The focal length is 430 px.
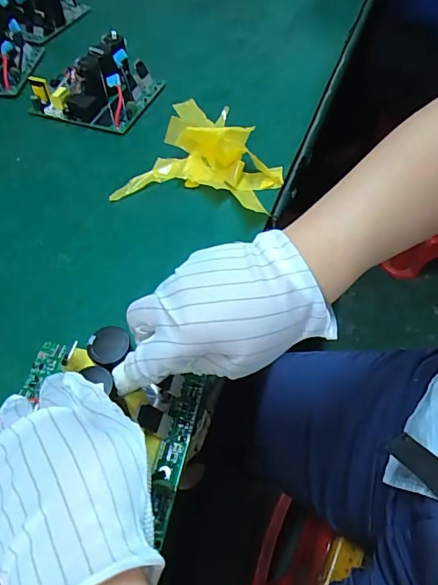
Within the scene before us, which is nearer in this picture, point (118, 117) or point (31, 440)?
point (31, 440)

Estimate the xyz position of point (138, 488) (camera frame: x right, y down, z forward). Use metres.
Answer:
(-0.039, 0.095, 0.209)

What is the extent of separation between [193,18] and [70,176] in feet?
1.266

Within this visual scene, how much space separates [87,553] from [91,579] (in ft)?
0.040

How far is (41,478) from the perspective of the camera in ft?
0.663

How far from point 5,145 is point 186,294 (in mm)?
393

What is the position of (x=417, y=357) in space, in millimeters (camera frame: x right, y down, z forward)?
(222, 72, 483)

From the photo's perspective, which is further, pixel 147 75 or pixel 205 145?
pixel 147 75

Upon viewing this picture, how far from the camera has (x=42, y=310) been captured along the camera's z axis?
38.3 centimetres

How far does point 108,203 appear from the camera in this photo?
45.3cm

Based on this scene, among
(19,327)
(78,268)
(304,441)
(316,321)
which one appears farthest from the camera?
(304,441)

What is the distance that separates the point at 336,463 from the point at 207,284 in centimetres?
28.4

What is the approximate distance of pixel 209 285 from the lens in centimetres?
25.5

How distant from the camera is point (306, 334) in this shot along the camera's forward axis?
10.52 inches

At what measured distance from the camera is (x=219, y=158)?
0.470 metres

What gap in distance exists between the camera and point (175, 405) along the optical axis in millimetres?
321

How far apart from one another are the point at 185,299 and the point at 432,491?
0.244 metres

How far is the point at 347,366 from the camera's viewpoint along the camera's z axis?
482 millimetres

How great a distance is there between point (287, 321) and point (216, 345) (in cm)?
4.4

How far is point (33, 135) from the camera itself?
0.526 metres

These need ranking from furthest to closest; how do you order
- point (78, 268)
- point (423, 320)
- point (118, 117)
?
point (423, 320)
point (118, 117)
point (78, 268)

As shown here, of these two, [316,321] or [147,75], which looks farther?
[147,75]

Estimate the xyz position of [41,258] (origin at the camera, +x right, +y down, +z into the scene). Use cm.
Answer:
(-17.2, -3.3, 41.8)
